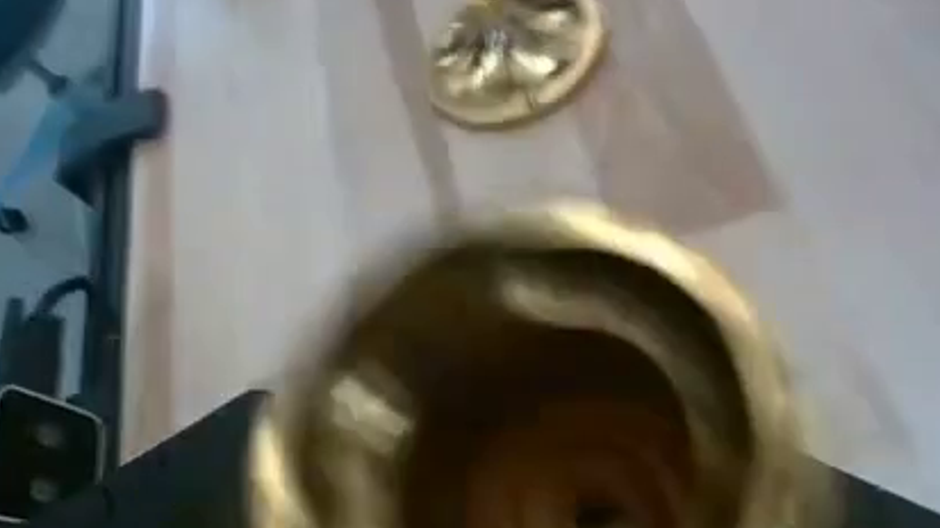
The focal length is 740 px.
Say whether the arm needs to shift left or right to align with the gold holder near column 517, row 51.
right
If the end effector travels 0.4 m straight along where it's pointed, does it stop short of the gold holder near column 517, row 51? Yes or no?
No
